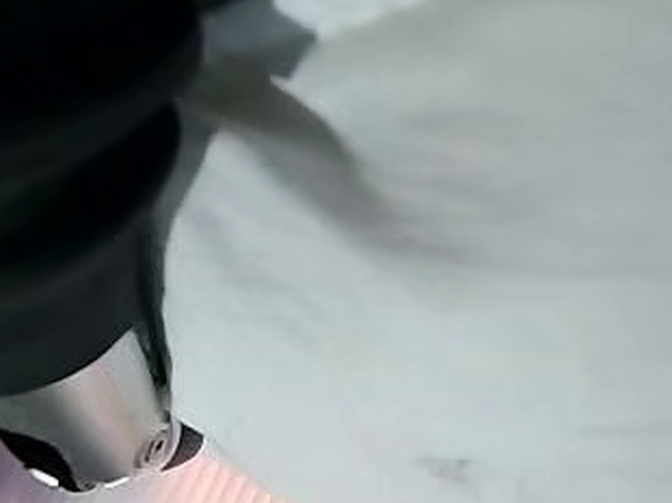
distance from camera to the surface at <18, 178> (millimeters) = 75
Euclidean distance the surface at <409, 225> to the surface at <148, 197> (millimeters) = 38
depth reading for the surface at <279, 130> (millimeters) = 102
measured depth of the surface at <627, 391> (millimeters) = 117
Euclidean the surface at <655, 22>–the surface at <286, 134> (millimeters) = 47
